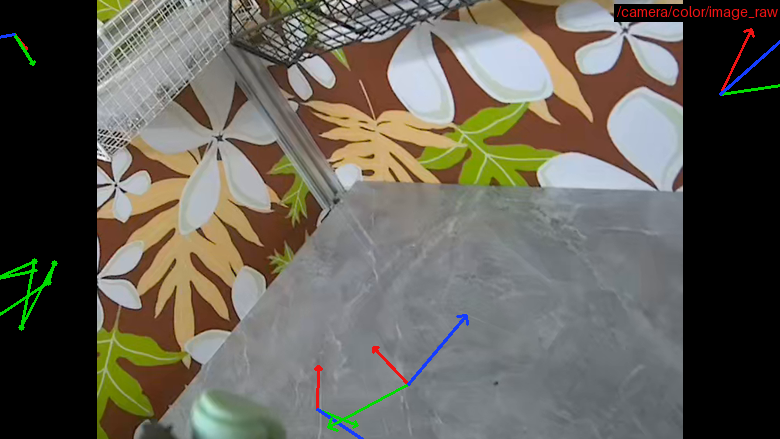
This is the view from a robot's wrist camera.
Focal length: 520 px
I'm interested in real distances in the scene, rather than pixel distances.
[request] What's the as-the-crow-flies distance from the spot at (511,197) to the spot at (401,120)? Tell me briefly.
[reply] Approximately 15.8cm.
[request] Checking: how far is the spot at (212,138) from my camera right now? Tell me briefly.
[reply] Its depth is about 76.0cm.
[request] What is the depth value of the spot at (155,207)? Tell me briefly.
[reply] The camera is 70.1cm from the spot at (155,207).
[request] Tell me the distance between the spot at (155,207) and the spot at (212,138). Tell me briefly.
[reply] ~13.4cm
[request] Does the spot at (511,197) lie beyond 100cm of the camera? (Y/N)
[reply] N
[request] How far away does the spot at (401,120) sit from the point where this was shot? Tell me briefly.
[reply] Close to 70.6cm.
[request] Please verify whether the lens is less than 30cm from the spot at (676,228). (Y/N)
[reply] N
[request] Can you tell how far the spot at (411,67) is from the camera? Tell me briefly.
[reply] Approximately 62.7cm.
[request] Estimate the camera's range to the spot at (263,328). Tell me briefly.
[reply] About 69.9cm.
